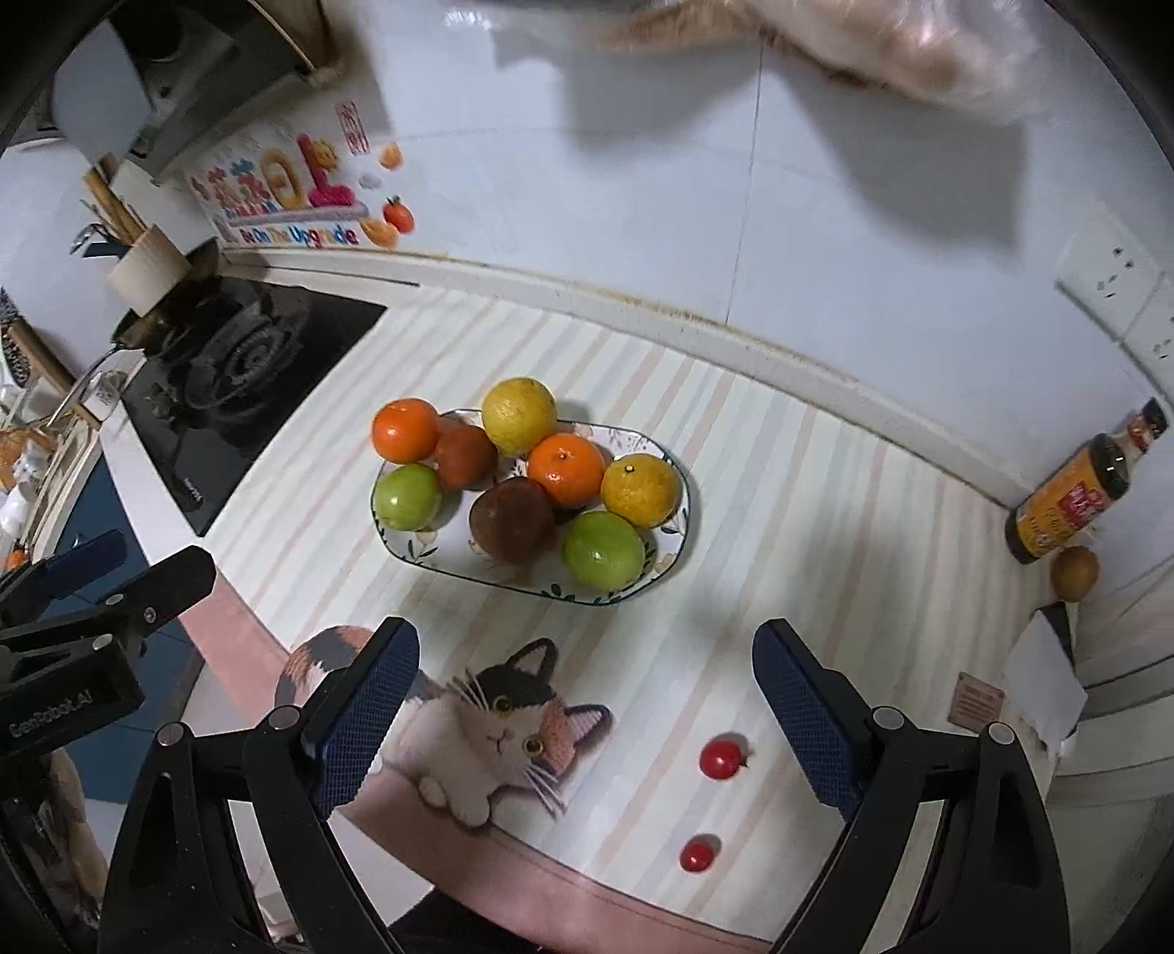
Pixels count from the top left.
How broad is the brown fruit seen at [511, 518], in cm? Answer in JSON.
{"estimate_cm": 6.1}
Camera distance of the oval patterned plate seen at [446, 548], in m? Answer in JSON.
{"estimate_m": 0.370}
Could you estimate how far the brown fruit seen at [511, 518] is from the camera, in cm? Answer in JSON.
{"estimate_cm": 31.9}
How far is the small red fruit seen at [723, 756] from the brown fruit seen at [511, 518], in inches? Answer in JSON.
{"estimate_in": 8.9}
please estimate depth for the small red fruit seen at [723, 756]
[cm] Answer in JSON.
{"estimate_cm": 26.6}
